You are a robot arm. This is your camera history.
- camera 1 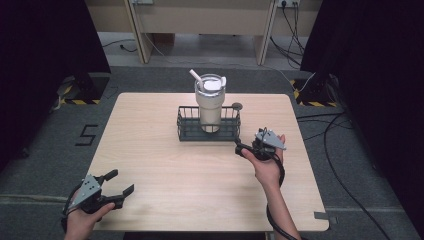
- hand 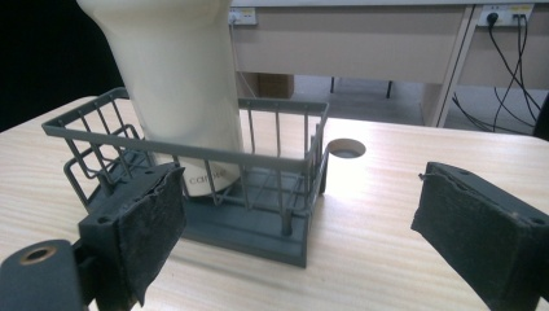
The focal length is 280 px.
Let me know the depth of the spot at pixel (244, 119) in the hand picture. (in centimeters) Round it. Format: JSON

{"answer_cm": 45}

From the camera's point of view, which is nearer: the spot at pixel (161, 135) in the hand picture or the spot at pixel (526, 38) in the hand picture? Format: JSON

{"answer": "spot at pixel (161, 135) in the hand picture"}

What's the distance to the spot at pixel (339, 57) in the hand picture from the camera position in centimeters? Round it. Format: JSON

{"answer_cm": 149}

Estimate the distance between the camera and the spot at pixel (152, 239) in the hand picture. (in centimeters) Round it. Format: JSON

{"answer_cm": 8}

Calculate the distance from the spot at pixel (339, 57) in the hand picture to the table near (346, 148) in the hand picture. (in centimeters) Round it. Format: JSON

{"answer_cm": 124}

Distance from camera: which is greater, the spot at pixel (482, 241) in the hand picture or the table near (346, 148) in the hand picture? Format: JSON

{"answer": "table near (346, 148) in the hand picture"}

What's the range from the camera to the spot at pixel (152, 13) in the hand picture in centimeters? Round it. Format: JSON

{"answer_cm": 15}

